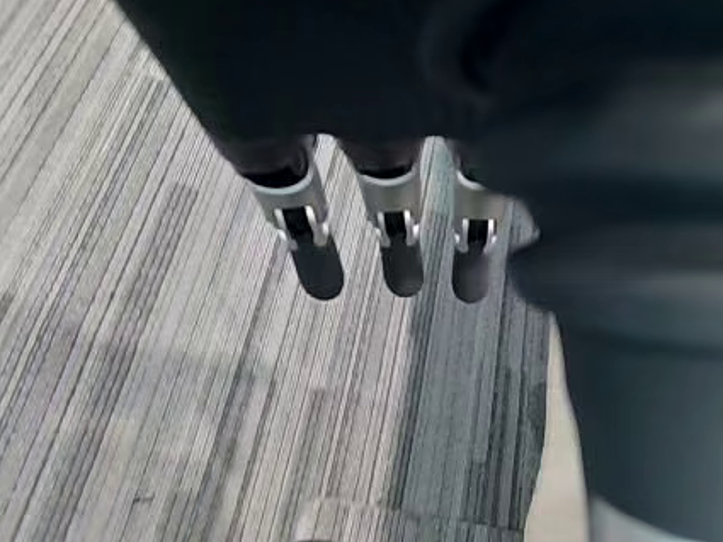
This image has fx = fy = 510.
What's the depth of the carpet near 94,257 in this frame (metres)? Answer: Around 0.545 metres.
Of point 125,180 and point 31,384, is the latter farther from the camera? Answer: No.
Estimate the distance between the camera and point 106,488. [metres] Answer: Around 0.470 metres.
How far away does point 4,459 sit from the point where this was shot (metres)? Answer: Around 0.468 metres.
How far away does point 142,311 sit from the point where this was shot (metres)? Answer: Around 0.534 metres.
Report the depth value at point 334,513. [metres] Answer: Around 0.491 metres.
Point 126,495 — depth (metres)? Answer: Around 0.470 metres.
